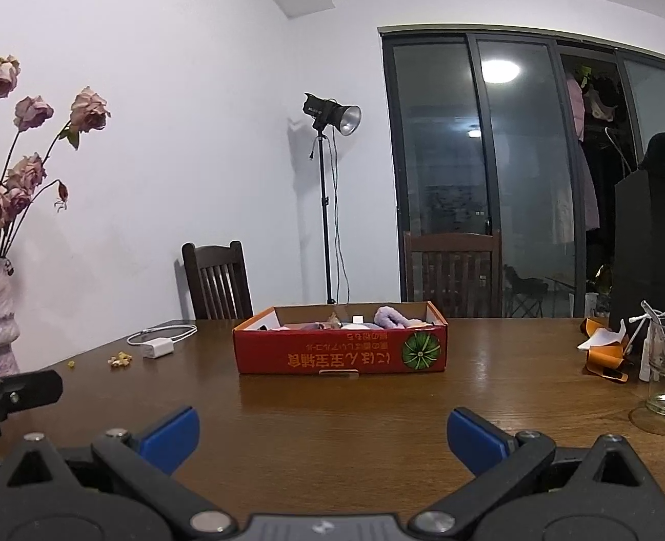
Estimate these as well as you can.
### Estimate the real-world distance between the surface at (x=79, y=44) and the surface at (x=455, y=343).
114.0 cm.

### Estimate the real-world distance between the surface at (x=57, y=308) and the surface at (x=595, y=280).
354.8 cm.

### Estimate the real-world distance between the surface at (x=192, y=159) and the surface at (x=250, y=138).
52.6 cm.

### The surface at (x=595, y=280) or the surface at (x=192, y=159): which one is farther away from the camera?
The surface at (x=595, y=280).

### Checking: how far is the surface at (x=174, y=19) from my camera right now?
107.3 cm.

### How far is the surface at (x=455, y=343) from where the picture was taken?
67.3 cm.

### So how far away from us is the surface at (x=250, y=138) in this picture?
170.8 cm.

